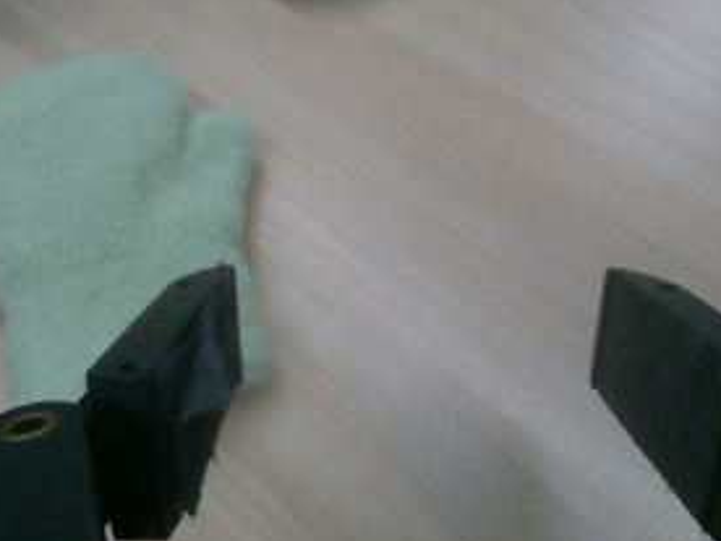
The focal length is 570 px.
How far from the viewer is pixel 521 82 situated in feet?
0.63

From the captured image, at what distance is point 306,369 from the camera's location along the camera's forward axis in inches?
5.79

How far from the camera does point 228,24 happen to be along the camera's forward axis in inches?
8.38

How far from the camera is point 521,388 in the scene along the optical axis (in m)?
0.14

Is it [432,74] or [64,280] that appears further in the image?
[432,74]

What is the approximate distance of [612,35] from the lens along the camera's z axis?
7.86 inches

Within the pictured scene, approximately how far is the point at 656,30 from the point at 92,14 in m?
0.21

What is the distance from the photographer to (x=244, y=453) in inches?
5.43

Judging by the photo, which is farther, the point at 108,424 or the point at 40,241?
the point at 40,241

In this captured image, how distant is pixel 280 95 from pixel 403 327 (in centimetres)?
9.5

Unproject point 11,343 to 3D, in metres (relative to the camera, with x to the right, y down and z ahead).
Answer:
(-0.094, 0.020, 0.154)

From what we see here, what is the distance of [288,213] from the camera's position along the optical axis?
0.561 feet

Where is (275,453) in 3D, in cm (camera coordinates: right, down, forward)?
(-2.0, 4.4, 13.7)

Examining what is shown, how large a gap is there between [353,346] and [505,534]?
0.06 meters

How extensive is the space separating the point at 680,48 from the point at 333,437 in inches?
6.95

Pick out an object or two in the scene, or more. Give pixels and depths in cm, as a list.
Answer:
- table [440,393]: 14.2 cm

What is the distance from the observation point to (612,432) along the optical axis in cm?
13.4

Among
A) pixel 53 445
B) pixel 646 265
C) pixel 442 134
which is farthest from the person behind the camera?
pixel 442 134
